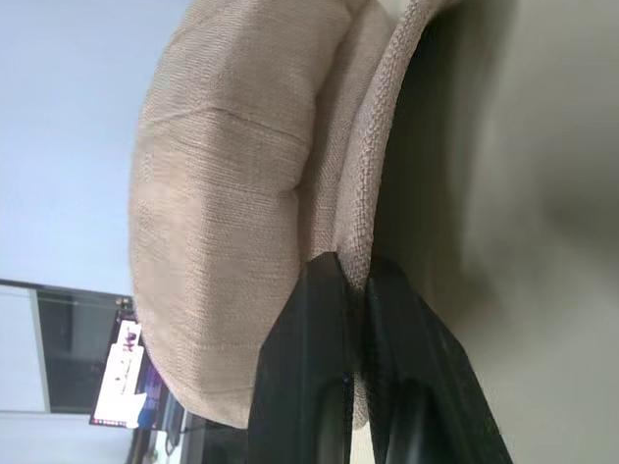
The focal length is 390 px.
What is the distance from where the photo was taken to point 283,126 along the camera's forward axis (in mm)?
115

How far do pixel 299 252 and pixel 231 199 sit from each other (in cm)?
2.7

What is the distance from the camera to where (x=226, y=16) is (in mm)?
125

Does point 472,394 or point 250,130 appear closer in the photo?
point 472,394

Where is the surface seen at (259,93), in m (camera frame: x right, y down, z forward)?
(-0.015, -0.041, 0.113)

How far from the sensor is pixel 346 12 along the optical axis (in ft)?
0.455

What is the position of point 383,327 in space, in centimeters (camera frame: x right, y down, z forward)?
(1.3, 1.7, 6.7)

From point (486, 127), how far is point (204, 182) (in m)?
0.083

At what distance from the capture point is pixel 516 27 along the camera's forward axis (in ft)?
0.371

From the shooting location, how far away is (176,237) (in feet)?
0.405

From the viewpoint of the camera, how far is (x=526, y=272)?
93mm

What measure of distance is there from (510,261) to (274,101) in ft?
0.258

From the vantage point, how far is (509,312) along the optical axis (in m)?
0.095

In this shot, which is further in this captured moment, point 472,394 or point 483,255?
point 483,255

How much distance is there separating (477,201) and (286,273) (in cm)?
5.9

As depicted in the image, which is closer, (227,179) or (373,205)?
(373,205)

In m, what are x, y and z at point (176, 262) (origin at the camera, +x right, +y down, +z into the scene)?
(-0.043, 0.010, 0.126)

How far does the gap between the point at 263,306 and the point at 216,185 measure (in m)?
0.041

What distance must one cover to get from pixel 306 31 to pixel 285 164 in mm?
48

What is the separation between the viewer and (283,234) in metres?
0.117

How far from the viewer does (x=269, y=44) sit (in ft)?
0.391
